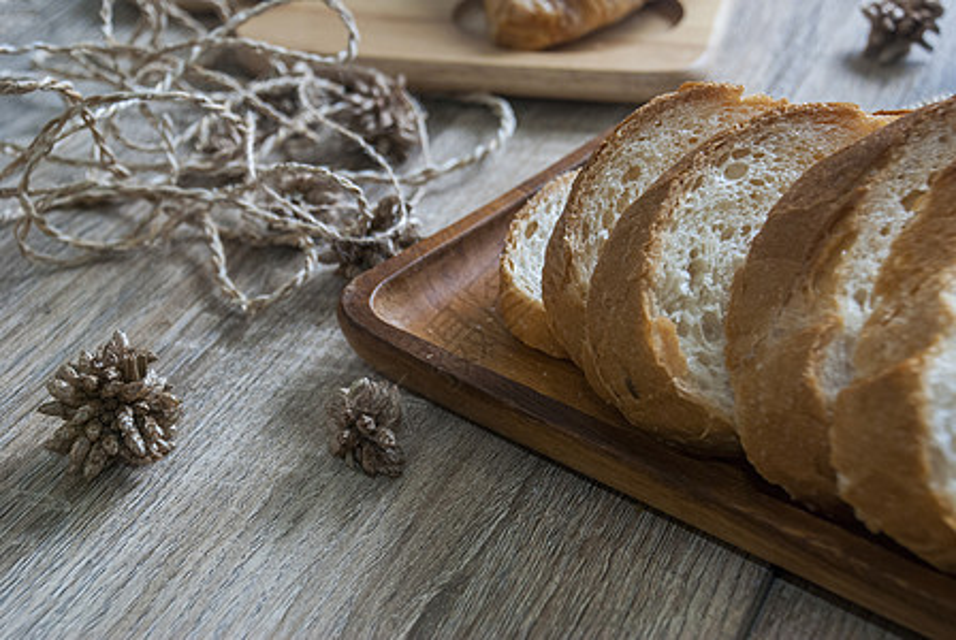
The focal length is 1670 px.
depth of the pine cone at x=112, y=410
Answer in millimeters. Around 443 mm.
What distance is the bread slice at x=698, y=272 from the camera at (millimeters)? About 416 mm from the camera.
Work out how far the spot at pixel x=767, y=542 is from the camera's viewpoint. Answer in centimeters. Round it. It's about 38 cm away.
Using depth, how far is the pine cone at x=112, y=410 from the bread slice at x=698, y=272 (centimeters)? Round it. Roughly 16 cm in a straight line.
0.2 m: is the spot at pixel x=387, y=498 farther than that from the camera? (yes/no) yes
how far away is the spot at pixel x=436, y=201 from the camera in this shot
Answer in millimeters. 563 mm from the camera.
